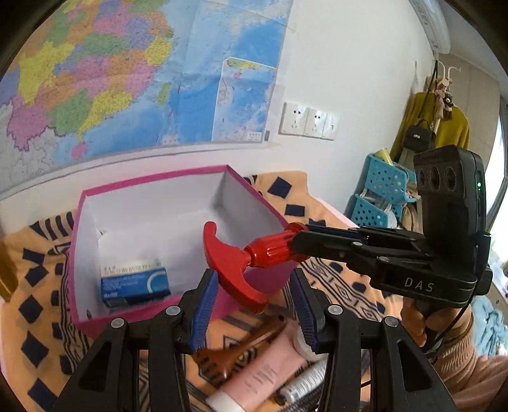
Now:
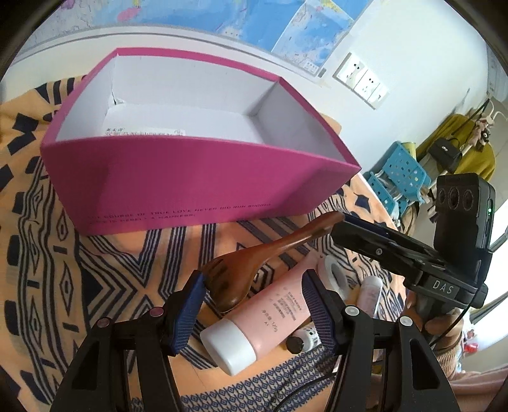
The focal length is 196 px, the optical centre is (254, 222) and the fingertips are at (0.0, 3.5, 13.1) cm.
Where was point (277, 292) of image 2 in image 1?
[257, 366]
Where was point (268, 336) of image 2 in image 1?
[251, 398]
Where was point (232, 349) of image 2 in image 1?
[227, 409]
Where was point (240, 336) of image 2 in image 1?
[231, 401]
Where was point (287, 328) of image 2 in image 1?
[266, 391]
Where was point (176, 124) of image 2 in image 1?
[153, 245]
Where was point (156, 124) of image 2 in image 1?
[138, 252]
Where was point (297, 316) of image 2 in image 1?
[275, 380]
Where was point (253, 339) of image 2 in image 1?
[241, 402]
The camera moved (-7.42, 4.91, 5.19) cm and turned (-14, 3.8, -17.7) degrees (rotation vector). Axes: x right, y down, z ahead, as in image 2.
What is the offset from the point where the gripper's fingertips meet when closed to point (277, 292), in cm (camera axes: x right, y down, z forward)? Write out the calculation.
In image 1: (257, 366)
Lens distortion: too large to triangulate
Depth by eye ≈ 16.0 cm
Right of the camera ≈ 1.9 cm
Down from the camera ≈ 6.0 cm
Offset = (right, down, depth) - fingertips = (1.9, 6.0, 16.0) - (0.0, 3.5, 13.1) = (1.9, 2.5, 2.9) cm
Would the fingertips close on that exact spot? no
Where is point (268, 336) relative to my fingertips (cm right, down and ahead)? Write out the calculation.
In image 1: (251, 398)
Lens distortion: too large to triangulate
Depth by eye ≈ 13.0 cm
Right of the camera ≈ 1.0 cm
Down from the camera ≈ 8.6 cm
Offset = (right, down, depth) - fingertips = (1.0, 8.6, 13.0) - (0.0, 3.5, 13.1) = (1.0, 5.1, -0.1) cm
Would the fingertips close on that exact spot? no
